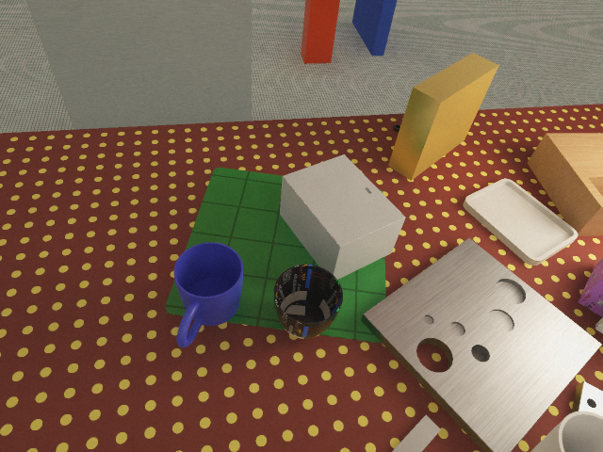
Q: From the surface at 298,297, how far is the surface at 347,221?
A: 111 millimeters
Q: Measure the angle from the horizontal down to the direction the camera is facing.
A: 49°
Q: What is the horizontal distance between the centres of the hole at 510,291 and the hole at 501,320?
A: 51 millimeters
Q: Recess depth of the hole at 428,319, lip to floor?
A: 3 millimeters
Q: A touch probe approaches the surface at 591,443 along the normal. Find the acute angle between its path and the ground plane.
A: 8°
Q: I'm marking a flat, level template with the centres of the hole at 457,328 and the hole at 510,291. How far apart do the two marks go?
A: 102 millimeters
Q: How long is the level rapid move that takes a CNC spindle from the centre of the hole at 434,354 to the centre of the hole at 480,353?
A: 55 millimeters
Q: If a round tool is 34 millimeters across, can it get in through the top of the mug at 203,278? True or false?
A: true
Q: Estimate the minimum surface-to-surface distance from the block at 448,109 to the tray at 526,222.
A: 85 millimeters
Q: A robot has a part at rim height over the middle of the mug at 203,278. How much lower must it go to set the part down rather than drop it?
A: 63 millimeters
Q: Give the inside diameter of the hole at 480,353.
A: 21 millimeters
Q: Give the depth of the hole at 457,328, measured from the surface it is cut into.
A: 4 millimeters
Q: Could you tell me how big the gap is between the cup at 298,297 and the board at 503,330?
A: 38 millimeters
